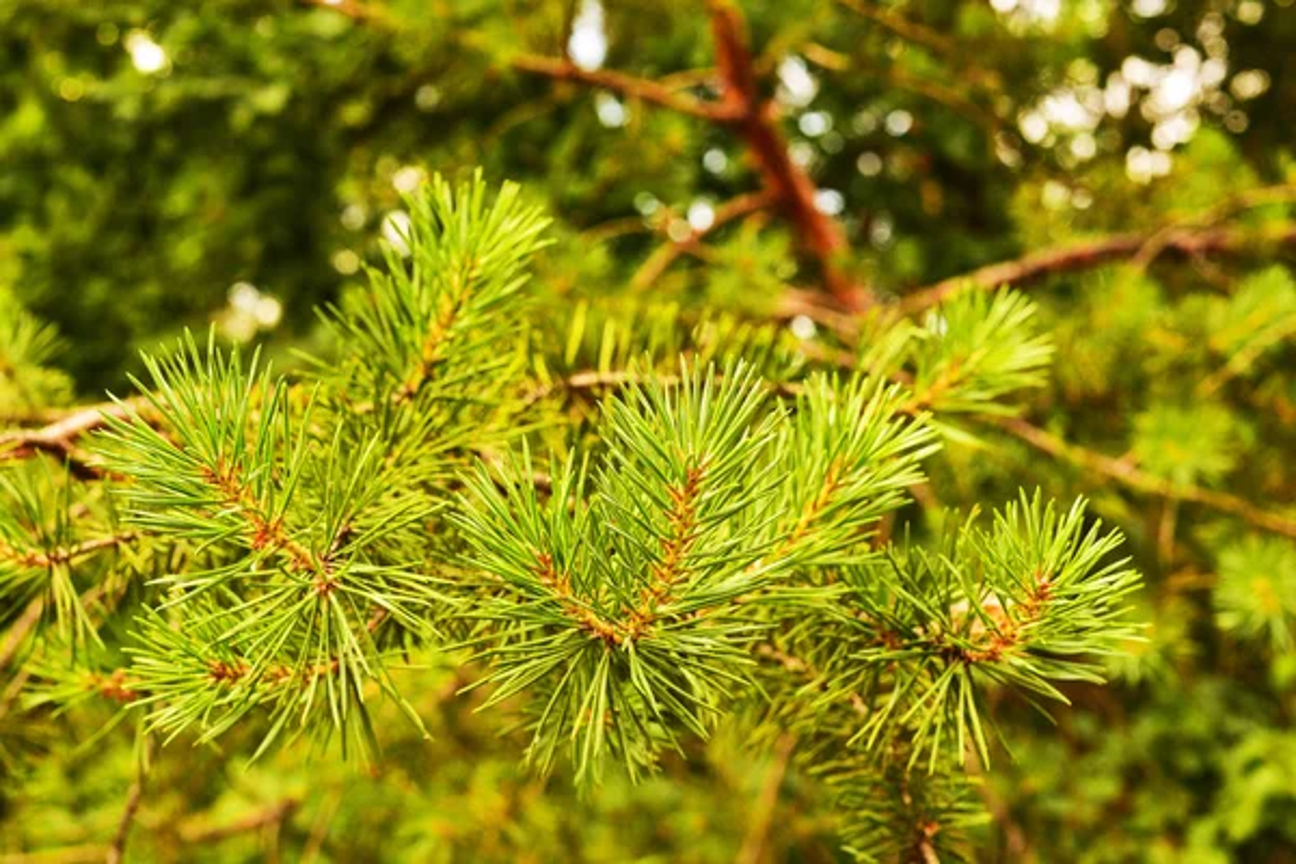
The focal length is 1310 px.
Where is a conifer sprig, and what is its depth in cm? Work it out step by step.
Location: (262, 554)
Edges: (193, 342), (318, 726)
Apparent span = sqrt((318 - 193)**2 + (726 - 342)**2) = 404 px
Actual span ~ 14.0 cm
Distance = focal length * actual span / apparent span = 1310 * 14.0 / 404 = 45.4 cm
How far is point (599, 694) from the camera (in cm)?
44.3
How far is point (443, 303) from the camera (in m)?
0.525
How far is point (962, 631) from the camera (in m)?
0.464
